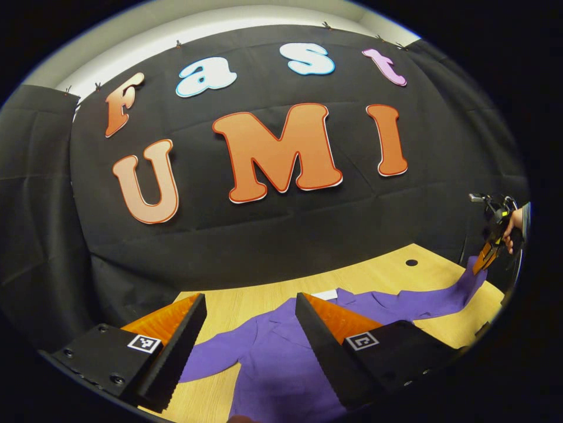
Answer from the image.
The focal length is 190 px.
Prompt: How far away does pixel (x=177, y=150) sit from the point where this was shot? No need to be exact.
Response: ~55 cm.

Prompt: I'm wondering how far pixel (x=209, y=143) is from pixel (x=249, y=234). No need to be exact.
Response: ~40 cm.

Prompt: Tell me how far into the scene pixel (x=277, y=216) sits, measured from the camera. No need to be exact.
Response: ~66 cm.

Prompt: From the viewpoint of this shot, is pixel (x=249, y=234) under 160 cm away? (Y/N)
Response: Y.

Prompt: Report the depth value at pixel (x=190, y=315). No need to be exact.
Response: ~10 cm.

